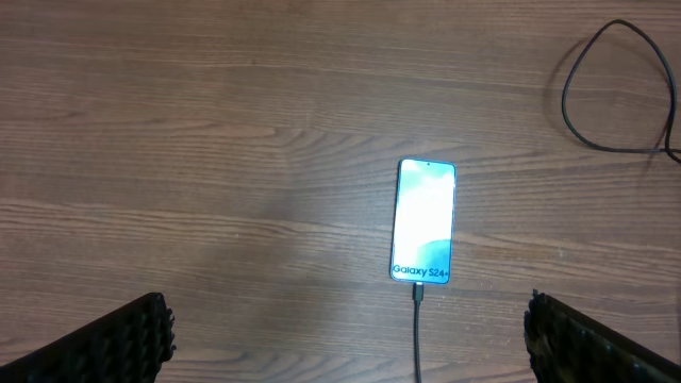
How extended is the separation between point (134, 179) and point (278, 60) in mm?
247

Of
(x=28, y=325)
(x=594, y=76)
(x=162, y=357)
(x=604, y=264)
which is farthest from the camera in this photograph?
(x=594, y=76)

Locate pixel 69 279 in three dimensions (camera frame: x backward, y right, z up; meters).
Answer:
(-0.421, -0.334, -0.107)

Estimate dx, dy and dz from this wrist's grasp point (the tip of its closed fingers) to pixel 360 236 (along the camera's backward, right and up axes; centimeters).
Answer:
(-35.0, 2.5, -2.3)

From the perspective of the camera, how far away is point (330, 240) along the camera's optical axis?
44.3cm

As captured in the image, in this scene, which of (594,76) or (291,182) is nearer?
(291,182)

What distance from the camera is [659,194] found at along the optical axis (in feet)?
1.561

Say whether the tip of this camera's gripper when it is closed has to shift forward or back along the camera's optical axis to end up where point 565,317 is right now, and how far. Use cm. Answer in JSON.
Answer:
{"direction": "back", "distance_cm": 1.9}

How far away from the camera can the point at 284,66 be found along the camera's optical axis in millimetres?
477

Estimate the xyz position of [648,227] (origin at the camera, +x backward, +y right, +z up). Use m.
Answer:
(-0.468, 0.420, -0.048)

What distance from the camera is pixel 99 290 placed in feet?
1.379

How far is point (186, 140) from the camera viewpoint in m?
0.453

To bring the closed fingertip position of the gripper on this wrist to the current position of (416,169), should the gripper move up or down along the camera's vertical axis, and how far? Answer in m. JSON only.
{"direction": "up", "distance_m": 0.063}

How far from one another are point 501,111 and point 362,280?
30.3 centimetres

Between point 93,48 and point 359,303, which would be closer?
point 359,303

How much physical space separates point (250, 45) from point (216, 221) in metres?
0.248

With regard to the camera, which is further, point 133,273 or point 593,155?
point 593,155

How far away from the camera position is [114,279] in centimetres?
42.3

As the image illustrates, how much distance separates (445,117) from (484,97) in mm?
66

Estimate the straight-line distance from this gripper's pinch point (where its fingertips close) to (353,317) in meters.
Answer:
0.357

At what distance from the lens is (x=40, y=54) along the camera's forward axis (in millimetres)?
463

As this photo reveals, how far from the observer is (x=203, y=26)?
48.1 centimetres

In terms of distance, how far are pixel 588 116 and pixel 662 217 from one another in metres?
0.169

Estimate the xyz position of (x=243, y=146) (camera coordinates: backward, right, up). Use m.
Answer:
(-0.456, -0.129, 0.061)

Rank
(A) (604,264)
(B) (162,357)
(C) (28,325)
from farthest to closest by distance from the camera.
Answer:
(A) (604,264), (C) (28,325), (B) (162,357)

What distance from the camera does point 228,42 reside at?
1.570 ft

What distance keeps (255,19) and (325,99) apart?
0.504ft
